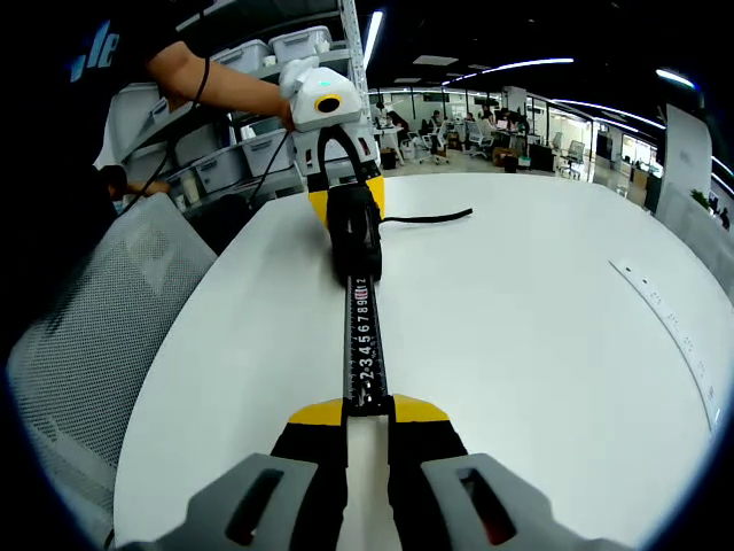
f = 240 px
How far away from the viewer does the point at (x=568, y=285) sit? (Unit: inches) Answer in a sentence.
The point at (x=568, y=285) has a depth from the camera of 7.6 inches.

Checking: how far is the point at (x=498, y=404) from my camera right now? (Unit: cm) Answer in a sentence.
From the viewpoint of this photo, the point at (x=498, y=404) is 12.4 centimeters away.

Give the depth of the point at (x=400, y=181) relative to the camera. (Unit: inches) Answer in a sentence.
Looking through the camera, the point at (x=400, y=181) is about 20.5 inches away.

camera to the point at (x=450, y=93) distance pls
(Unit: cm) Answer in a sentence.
The depth of the point at (x=450, y=93) is 436.3 centimeters.

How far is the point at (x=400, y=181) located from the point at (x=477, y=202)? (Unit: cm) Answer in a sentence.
As the crow flies, the point at (x=400, y=181) to the point at (x=477, y=202) is 20.4 centimeters.

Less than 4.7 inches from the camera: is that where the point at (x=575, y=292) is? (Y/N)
N

